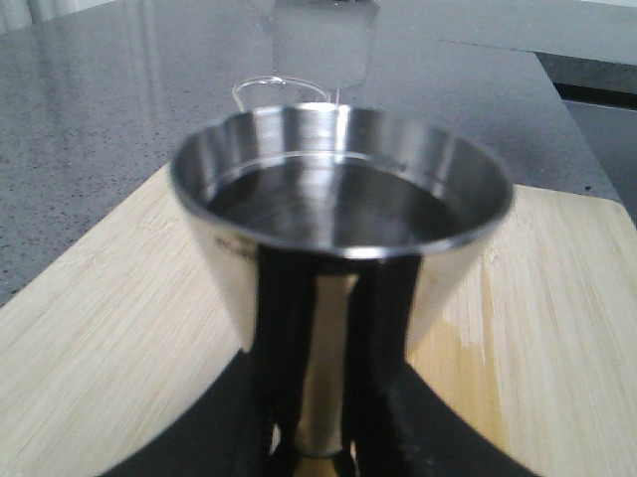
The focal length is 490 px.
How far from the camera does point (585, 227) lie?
0.28 metres

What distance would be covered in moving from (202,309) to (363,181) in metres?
0.12

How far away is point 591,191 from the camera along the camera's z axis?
1.183 ft

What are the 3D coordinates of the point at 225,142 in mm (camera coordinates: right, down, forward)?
(-18, -15, 94)

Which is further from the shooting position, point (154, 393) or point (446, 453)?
point (154, 393)

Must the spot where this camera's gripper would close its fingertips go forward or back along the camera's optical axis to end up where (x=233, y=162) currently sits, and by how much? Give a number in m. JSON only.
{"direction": "back", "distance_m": 0.020}

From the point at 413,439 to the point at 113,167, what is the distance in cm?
30.7

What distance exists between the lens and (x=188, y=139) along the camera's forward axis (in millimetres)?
84

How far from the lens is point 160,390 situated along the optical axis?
0.17 meters

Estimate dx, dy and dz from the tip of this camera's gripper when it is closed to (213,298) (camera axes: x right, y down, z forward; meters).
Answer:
(-0.045, 0.001, 0.094)

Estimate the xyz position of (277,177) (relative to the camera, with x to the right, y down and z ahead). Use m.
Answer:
(-0.009, -0.009, 0.103)

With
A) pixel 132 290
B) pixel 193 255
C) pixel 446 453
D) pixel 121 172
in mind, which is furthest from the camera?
pixel 121 172

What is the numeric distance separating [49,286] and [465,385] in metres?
0.17

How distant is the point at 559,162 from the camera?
1.314 ft

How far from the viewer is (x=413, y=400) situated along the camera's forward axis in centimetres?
8.0

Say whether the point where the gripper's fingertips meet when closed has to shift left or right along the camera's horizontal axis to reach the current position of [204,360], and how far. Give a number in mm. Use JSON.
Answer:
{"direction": "left", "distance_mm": 42}

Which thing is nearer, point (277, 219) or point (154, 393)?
point (277, 219)

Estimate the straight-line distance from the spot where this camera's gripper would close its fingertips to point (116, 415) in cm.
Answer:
8.6

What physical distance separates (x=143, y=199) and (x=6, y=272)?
7.3cm

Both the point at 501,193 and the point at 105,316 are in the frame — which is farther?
the point at 105,316

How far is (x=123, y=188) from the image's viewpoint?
1.020 ft

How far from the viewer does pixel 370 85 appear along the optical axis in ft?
1.72

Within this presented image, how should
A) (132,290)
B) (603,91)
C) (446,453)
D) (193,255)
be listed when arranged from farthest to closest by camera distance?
(603,91), (193,255), (132,290), (446,453)

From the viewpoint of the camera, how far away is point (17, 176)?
1.026 feet

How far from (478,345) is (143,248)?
0.16 m

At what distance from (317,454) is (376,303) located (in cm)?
4.5

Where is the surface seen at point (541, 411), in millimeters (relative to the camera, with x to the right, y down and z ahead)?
(78, 68, 174)
